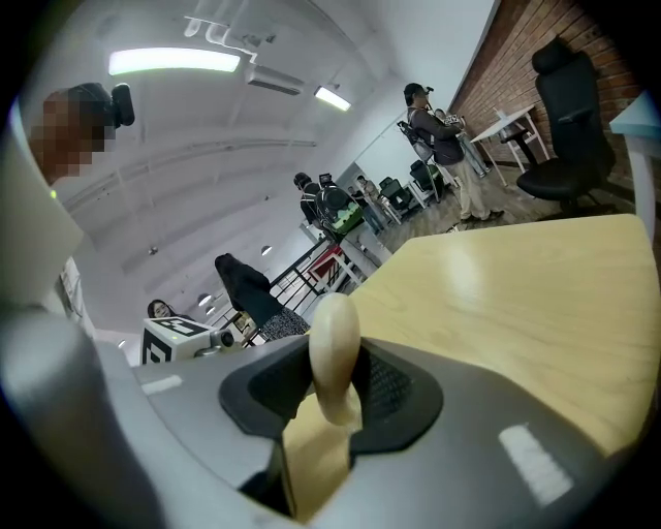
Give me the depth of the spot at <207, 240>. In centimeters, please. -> 449.1
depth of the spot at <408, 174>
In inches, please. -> 143.5
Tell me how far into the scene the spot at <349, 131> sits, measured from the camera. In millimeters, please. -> 3711
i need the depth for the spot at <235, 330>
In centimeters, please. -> 154.7
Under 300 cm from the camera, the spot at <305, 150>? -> Nope
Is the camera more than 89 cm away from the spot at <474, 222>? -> Yep
